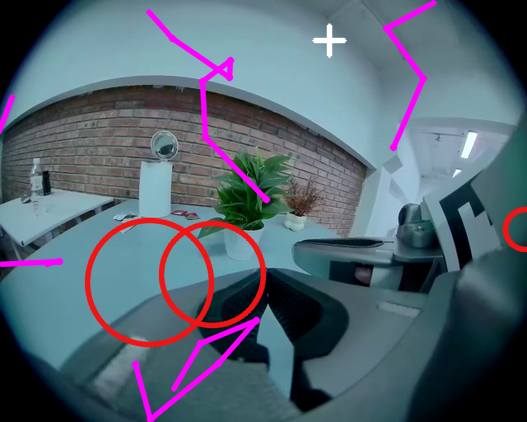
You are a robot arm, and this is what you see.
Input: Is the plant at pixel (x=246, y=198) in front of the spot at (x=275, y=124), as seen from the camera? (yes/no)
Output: yes
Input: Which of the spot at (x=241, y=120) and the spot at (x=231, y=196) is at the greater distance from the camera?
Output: the spot at (x=241, y=120)
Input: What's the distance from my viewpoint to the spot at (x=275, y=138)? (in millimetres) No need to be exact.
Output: 740 millimetres
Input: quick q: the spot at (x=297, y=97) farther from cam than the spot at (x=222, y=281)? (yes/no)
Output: yes
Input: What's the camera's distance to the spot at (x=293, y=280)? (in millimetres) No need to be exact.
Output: 81 millimetres
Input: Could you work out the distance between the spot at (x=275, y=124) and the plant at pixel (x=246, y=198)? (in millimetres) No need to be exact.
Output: 716 millimetres
